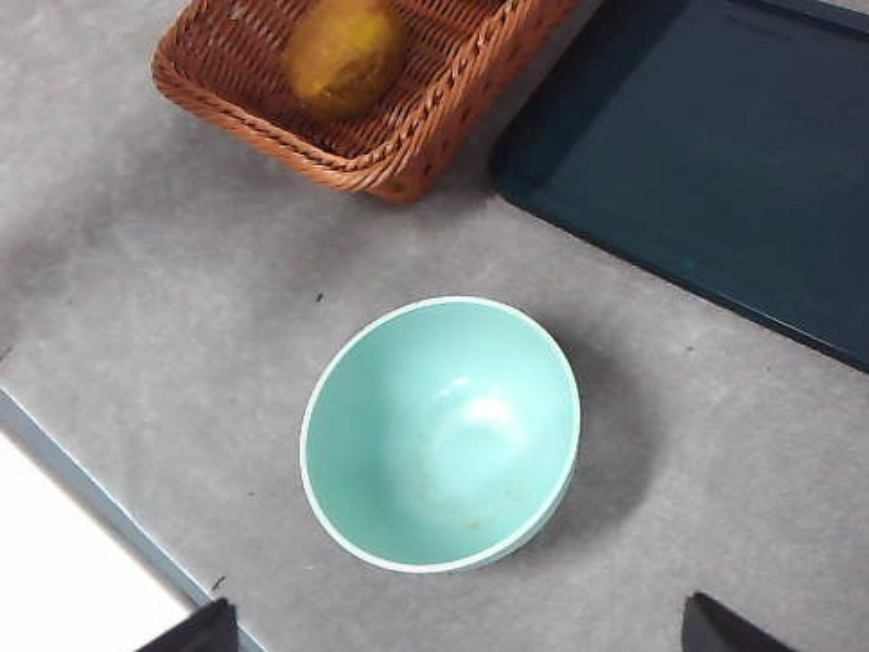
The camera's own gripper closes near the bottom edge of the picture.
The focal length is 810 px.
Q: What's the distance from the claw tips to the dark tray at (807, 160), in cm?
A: Around 33.7 centimetres, I'd say.
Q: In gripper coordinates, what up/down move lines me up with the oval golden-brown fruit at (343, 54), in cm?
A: The gripper should go 10.1 centimetres up.
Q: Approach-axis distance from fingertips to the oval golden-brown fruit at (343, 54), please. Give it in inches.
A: Approx. 14.4 inches.
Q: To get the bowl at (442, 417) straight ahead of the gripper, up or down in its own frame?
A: Shift down.
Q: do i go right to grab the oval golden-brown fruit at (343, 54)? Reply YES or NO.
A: NO
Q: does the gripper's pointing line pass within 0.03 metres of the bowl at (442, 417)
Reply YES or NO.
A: NO
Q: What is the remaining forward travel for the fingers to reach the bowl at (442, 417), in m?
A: I'd say 0.258 metres.
